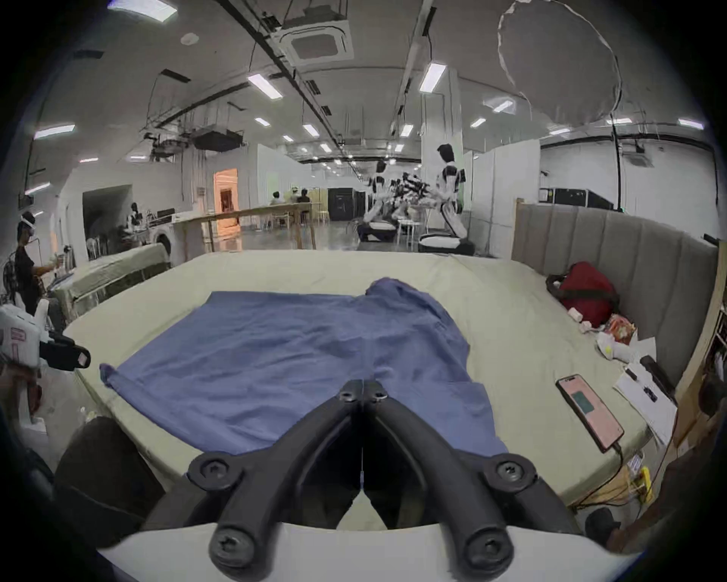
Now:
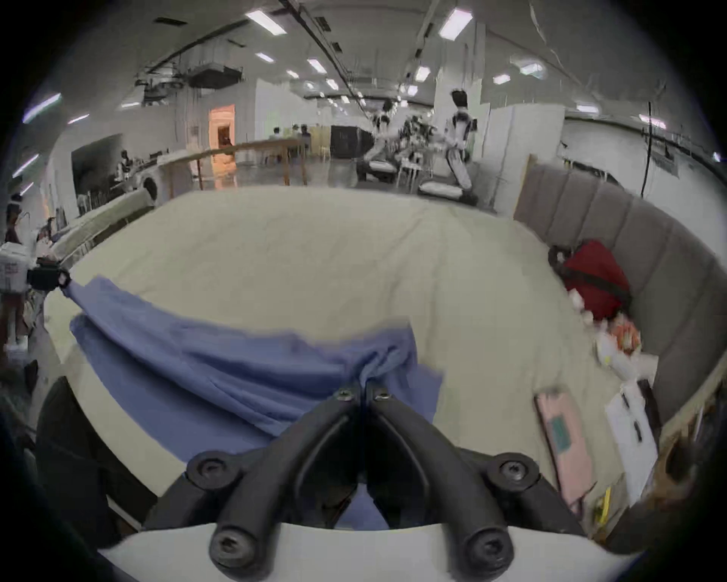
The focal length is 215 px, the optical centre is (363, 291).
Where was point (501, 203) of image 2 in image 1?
[496, 246]
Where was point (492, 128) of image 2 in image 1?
[478, 175]
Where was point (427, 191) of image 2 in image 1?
[427, 245]
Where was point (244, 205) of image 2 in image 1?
[277, 267]
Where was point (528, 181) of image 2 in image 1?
[519, 223]
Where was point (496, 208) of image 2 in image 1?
[492, 252]
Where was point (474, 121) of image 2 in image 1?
[461, 172]
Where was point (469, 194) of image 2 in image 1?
[466, 242]
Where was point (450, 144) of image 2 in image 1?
[443, 199]
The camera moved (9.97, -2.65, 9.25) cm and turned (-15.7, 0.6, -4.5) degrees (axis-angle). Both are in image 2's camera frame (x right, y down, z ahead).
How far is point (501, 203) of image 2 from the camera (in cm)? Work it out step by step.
Same point in image 1: (496, 246)
Lens distortion: too large to triangulate
Depth ≈ 246.8 cm
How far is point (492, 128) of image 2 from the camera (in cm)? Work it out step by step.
Same point in image 1: (478, 175)
Lens distortion: too large to triangulate
Depth ≈ 238.1 cm
